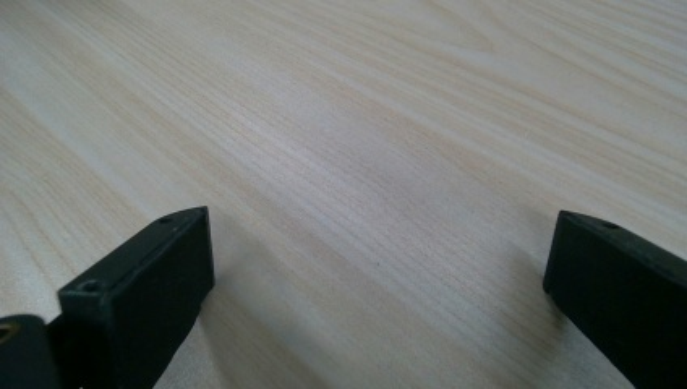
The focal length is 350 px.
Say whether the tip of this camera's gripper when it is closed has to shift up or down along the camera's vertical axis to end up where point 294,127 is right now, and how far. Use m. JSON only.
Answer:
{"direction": "up", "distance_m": 0.030}

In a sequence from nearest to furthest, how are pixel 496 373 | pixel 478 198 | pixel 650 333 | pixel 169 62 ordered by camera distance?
pixel 650 333, pixel 496 373, pixel 478 198, pixel 169 62

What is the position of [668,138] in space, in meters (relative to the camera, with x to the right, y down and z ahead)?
(0.112, -0.019, 0.121)

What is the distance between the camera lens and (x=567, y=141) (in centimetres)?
12.0

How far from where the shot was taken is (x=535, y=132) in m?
0.122

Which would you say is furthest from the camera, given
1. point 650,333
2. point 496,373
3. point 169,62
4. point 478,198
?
point 169,62

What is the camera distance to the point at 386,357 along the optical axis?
0.090 m

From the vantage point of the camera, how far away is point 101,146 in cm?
12.0

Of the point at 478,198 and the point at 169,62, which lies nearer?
the point at 478,198

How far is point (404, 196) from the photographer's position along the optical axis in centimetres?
11.1

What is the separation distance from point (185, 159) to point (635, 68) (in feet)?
0.563

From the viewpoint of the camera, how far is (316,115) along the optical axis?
125 millimetres

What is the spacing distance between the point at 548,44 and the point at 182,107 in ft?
0.478

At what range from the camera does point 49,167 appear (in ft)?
0.380

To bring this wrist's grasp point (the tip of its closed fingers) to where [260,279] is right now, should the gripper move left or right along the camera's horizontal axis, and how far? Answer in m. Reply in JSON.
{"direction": "left", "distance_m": 0.032}

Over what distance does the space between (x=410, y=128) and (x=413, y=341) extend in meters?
0.069

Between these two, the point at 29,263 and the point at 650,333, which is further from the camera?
the point at 29,263

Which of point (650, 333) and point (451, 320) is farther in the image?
point (451, 320)

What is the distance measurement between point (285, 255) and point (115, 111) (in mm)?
85

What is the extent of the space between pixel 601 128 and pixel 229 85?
135 millimetres

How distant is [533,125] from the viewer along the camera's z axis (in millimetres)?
124

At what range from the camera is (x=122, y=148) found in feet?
0.391

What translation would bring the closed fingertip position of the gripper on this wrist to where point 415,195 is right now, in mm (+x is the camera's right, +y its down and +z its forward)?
(14, -6, -1)

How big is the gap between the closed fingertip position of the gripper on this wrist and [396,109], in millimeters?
41

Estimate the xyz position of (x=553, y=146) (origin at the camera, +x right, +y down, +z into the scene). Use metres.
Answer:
(0.072, -0.016, 0.120)

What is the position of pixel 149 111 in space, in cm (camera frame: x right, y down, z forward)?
(-7.0, -3.0, 12.6)
